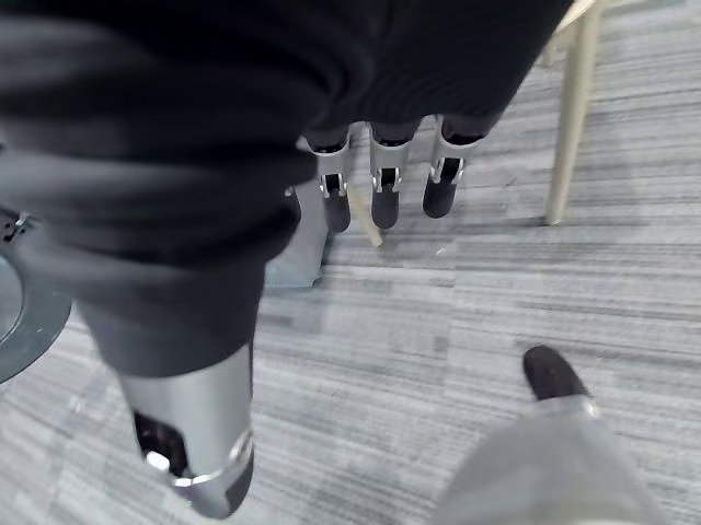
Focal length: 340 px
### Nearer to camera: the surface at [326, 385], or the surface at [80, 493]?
surface at [326, 385]

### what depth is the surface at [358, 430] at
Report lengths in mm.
599

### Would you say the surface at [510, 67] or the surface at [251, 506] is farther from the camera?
surface at [251, 506]

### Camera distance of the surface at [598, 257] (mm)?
552

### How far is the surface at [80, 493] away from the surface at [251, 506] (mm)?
444

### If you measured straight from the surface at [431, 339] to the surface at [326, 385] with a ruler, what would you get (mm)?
211

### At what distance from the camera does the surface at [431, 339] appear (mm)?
606

